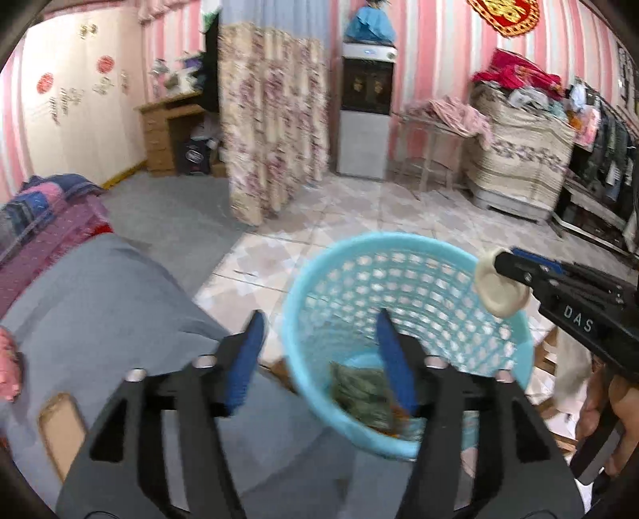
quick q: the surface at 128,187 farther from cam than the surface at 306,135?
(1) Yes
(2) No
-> (1) Yes
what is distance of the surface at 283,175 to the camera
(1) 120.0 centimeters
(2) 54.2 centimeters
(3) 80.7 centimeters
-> (1) 120.0 centimeters
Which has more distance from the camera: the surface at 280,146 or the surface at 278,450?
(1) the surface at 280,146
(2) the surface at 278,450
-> (1) the surface at 280,146
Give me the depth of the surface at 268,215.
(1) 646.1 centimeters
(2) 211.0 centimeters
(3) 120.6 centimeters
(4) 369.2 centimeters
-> (3) 120.6 centimeters
